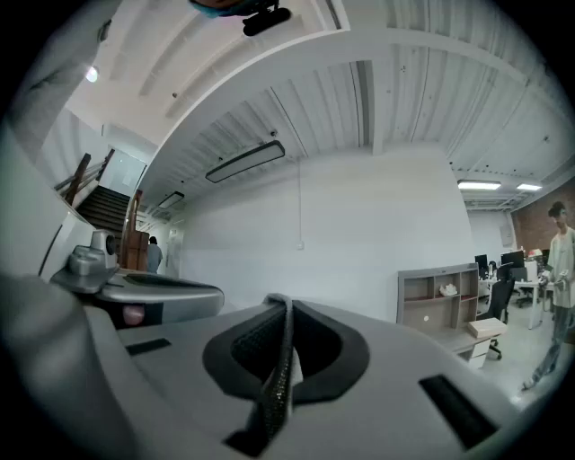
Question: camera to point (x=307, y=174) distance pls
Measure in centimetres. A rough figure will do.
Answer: 175 centimetres

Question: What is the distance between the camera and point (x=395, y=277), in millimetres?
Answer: 1075 millimetres

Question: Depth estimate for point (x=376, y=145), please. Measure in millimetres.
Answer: 1267 millimetres

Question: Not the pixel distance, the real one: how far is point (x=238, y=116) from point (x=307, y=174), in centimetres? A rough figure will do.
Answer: 112 centimetres

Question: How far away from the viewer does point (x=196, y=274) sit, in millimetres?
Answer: 2431 millimetres

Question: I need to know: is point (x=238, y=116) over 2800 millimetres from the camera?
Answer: no

